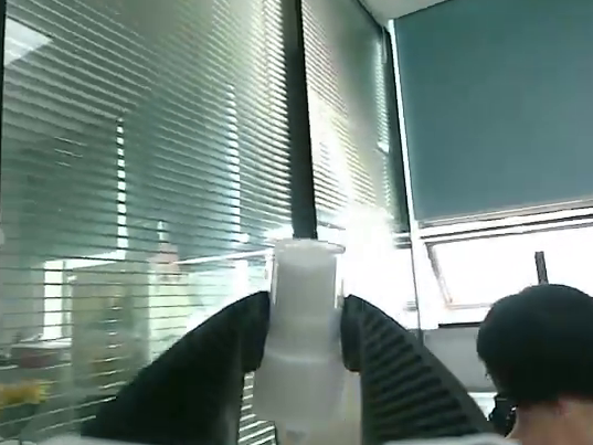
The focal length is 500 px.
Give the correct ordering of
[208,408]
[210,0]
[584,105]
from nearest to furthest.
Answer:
[208,408] → [210,0] → [584,105]

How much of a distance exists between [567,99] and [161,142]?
5.805 feet

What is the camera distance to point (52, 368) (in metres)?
0.794

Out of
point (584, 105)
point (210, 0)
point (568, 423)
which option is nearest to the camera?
point (568, 423)

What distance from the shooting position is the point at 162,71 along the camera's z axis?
107.9 centimetres

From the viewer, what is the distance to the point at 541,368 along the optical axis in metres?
0.682

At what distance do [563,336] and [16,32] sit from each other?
949 mm

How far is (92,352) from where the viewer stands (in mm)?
850

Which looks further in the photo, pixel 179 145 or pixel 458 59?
pixel 458 59

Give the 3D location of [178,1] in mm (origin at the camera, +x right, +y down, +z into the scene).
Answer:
(-267, -502, 1155)

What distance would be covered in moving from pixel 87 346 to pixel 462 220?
182.0cm

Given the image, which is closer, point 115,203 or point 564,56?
point 115,203

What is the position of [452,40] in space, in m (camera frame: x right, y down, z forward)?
(0.747, -0.874, 2.370)

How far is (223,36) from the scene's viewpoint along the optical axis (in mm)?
1276

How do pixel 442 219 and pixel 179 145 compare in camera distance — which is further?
pixel 442 219

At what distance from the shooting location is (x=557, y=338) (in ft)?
2.231

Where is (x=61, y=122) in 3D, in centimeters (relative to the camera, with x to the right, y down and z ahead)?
(-39.5, -16.9, 86.4)

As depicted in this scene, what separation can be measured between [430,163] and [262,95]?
124.1 cm

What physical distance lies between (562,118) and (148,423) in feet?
7.630

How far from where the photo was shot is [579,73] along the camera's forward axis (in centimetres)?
203.3

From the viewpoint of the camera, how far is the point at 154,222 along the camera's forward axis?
3.274 feet

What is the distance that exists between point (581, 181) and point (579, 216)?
146mm

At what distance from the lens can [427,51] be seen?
2430mm
